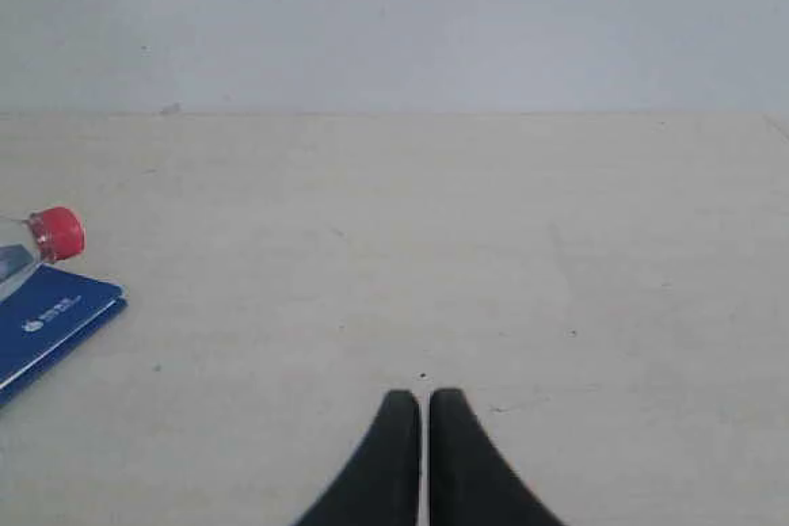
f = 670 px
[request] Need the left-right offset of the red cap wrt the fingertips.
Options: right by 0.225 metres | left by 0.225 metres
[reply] left by 0.225 metres
